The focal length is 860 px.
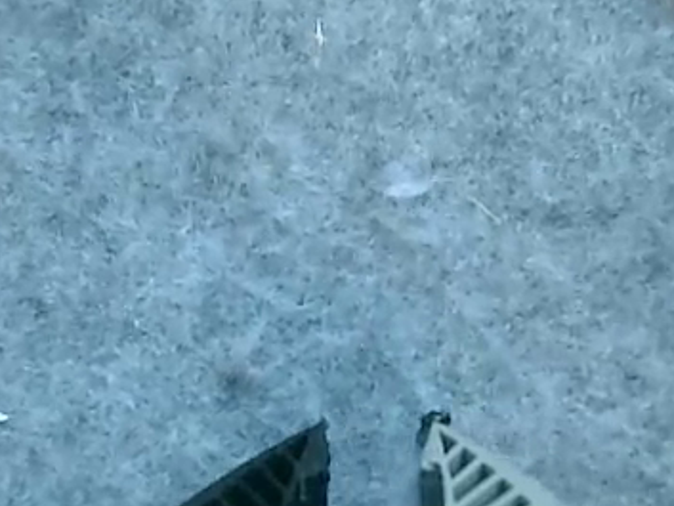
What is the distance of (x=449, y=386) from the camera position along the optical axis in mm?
134

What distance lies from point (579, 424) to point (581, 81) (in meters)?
0.054

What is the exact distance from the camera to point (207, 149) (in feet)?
0.484

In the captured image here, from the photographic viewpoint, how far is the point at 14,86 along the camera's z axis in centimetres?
15.7

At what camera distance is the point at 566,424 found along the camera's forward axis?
13.0cm

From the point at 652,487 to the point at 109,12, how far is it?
119 mm

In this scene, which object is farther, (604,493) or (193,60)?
(193,60)

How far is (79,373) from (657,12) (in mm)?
110

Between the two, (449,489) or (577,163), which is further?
(577,163)

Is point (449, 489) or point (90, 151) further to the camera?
point (90, 151)

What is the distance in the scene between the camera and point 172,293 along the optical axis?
14.4 cm

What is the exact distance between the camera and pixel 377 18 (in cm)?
14.7

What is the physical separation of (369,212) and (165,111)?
40mm

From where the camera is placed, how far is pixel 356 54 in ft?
0.479

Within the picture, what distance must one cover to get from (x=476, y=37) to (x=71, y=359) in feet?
0.280

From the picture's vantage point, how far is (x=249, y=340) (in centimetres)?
14.0

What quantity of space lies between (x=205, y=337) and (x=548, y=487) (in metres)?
0.060

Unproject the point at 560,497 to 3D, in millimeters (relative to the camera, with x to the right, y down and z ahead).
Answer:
(34, 37, 128)

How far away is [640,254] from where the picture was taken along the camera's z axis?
13.3cm

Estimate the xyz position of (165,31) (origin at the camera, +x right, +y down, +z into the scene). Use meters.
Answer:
(-0.029, -0.038, 0.153)

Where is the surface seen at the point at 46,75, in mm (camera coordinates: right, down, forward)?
(-51, -31, 156)
